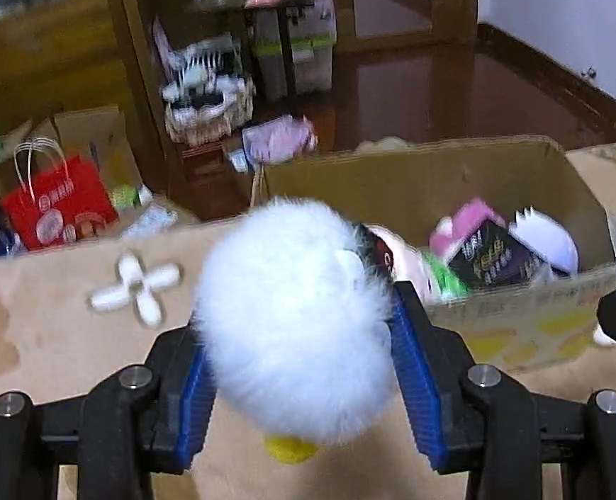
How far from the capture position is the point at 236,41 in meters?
1.363

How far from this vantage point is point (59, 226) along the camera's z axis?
2.787 feet

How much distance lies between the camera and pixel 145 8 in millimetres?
1066

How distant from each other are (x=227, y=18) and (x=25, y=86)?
2.370 feet

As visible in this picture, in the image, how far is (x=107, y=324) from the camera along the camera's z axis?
36.7 cm

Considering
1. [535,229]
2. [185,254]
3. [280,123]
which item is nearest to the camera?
[535,229]

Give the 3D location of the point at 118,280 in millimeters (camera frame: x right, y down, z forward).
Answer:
(-184, 34, 402)

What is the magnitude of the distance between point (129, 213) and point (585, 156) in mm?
856

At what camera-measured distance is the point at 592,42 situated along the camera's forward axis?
124.0 cm

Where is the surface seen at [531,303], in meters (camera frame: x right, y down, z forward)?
(0.128, 0.035, 0.229)

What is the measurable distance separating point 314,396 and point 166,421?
0.031m

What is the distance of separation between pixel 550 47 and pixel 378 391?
6.273 feet

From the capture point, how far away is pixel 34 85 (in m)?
1.126

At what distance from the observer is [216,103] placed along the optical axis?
1159mm

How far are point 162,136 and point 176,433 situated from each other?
4.353 feet

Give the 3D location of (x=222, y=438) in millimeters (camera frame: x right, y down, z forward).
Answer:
(-60, 135, 288)

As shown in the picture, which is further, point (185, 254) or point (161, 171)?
point (161, 171)

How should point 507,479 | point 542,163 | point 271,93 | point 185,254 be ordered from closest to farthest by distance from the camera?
1. point 507,479
2. point 542,163
3. point 185,254
4. point 271,93

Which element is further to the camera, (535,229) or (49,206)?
(49,206)

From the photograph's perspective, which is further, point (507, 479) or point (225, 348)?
point (225, 348)

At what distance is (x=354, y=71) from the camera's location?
5.722 ft

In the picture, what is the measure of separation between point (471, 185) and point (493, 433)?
1.012 ft

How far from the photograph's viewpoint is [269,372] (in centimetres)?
8.8
